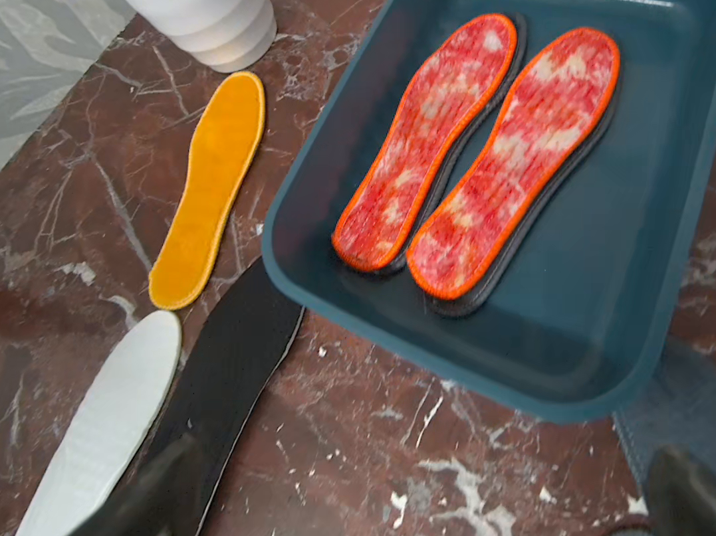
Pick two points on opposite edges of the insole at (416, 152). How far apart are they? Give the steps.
Real size ≈ 24.1 cm
Edges: (352, 266), (496, 14)
Size in the image = √((496 - 352)² + (266 - 14)²) = 290 px
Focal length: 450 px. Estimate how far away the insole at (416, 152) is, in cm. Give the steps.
Depth = focal length × real size / size in the image = 450 × 24.1 / 290 = 37.4 cm
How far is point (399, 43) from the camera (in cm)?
38.7
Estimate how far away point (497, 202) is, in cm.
32.5
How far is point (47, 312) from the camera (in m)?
0.41
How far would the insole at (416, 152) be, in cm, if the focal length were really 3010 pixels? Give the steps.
Depth = focal length × real size / size in the image = 3010 × 24.1 / 290 = 250.1 cm
